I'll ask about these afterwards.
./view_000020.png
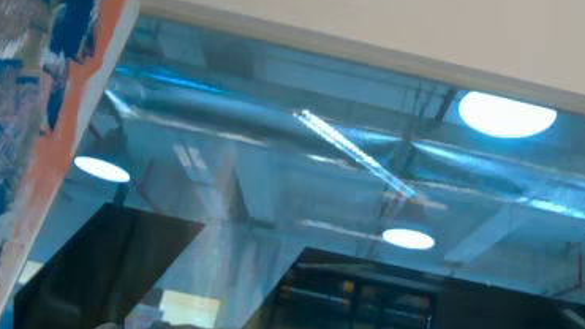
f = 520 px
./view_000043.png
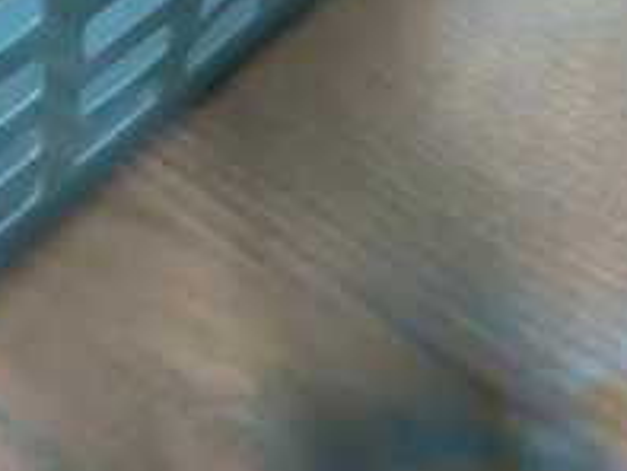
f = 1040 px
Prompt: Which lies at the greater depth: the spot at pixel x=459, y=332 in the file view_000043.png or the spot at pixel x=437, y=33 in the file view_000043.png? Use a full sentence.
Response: Of the two, the spot at pixel x=459, y=332 in the file view_000043.png and the spot at pixel x=437, y=33 in the file view_000043.png, the farther is the spot at pixel x=437, y=33 in the file view_000043.png.

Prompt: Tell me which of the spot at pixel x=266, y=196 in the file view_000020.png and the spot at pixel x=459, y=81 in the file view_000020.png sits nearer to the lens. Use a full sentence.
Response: Looking at the spot at pixel x=266, y=196 in the file view_000020.png and the spot at pixel x=459, y=81 in the file view_000020.png, the camera sits closer to the spot at pixel x=459, y=81 in the file view_000020.png.

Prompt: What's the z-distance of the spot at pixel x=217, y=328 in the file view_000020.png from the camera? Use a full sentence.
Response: The spot at pixel x=217, y=328 in the file view_000020.png is at a depth of 1.051 metres.

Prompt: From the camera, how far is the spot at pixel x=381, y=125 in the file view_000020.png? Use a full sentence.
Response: The spot at pixel x=381, y=125 in the file view_000020.png appears at a camera distance of 2.627 metres.

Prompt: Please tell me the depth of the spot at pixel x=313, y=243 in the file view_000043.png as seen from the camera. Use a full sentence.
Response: Along the camera's viewing axis, the spot at pixel x=313, y=243 in the file view_000043.png is 0.284 metres out.

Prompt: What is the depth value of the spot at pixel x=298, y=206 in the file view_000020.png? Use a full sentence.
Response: From the lens, the spot at pixel x=298, y=206 in the file view_000020.png is about 2.941 metres away.

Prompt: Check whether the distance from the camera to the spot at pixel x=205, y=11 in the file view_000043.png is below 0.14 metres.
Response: No

